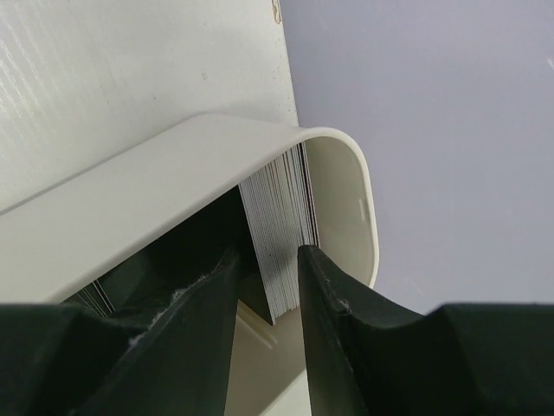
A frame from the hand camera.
Query: depth of the spot at pixel (494, 153)
Reply in plain English.
Result: The depth at the spot at pixel (494, 153) is 7 inches.
Query: depth of the spot at pixel (403, 104)
Reply in plain English.
Result: The depth at the spot at pixel (403, 104) is 8 inches.
Query: depth of the spot at pixel (252, 318)
Reply in plain English.
Result: The depth at the spot at pixel (252, 318) is 7 inches.
Query: depth of the spot at pixel (278, 284)
Reply in plain English.
Result: The depth at the spot at pixel (278, 284) is 6 inches.
Query: depth of the spot at pixel (333, 389)
Reply in plain English.
Result: The depth at the spot at pixel (333, 389) is 3 inches.
Query: depth of the spot at pixel (150, 219)
Reply in plain English.
Result: The depth at the spot at pixel (150, 219) is 4 inches.
